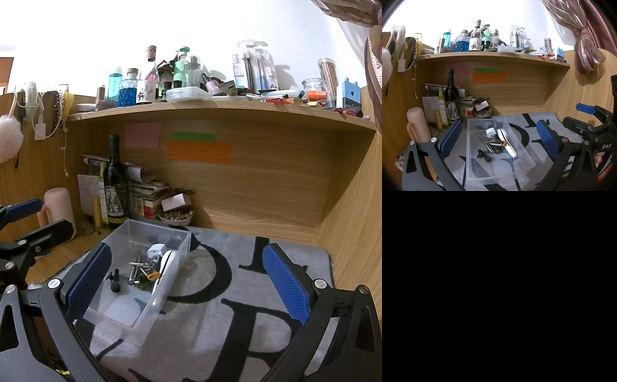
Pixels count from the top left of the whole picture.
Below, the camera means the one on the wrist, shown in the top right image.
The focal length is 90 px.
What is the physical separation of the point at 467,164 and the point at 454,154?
0.125 metres

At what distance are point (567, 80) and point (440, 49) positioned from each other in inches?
25.92

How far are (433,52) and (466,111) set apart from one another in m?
0.351

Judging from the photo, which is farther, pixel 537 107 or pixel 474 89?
pixel 537 107

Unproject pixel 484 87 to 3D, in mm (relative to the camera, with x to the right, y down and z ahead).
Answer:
(-94, -49, 548)

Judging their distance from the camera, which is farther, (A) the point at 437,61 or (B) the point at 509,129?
(A) the point at 437,61

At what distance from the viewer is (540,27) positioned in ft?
1.665

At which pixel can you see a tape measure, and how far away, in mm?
(493, 143), 295 mm

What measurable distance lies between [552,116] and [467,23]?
0.838 meters

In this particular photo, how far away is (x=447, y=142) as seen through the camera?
6.7 cm

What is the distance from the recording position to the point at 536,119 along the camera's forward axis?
51.6cm

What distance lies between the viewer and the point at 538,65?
0.523m

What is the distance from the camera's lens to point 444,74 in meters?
0.480

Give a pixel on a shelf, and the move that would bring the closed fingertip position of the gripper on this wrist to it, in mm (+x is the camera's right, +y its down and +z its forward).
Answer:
(493, 56), offset (-22, -183, 195)

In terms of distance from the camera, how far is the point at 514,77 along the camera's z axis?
562mm

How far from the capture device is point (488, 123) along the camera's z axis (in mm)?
374

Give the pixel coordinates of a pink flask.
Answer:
[417,124]

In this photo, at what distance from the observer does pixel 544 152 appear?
0.261m

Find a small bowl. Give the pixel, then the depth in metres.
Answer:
(482, 113), 0.487 metres

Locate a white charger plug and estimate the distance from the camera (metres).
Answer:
(491,131), 0.344 metres

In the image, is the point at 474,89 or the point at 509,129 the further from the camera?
the point at 474,89

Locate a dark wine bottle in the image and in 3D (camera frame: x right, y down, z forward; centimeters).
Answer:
(451, 95), at (-20.5, 0.1, 34.4)

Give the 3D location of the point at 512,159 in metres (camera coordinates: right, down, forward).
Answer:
(0.042, 0.217, 0.248)
